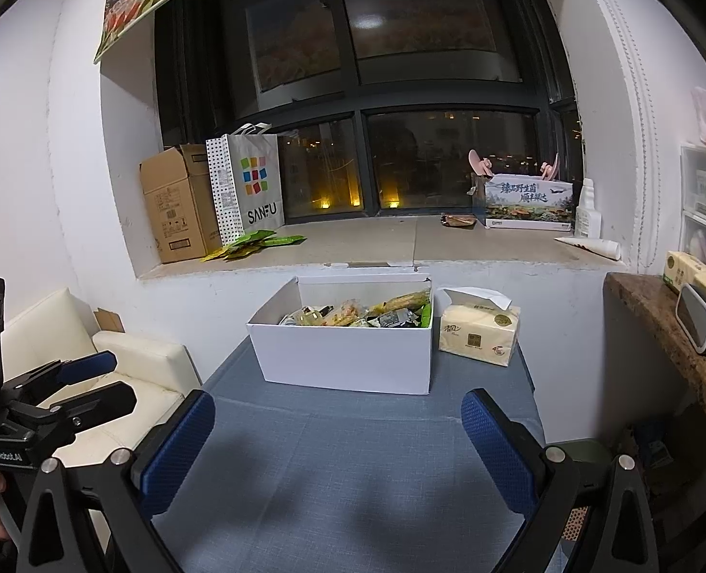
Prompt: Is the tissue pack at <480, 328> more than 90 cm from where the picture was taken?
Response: No.

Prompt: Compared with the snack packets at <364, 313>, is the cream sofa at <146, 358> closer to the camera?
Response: No.

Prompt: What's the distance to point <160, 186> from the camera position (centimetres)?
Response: The camera is 81.3 cm from point <160, 186>.

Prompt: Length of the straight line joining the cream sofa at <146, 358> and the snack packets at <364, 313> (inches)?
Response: I'd say 33.1 in.

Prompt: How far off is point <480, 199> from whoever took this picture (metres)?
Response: Estimated at 0.863 m.

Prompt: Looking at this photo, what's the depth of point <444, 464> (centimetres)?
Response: Around 30.4 cm.

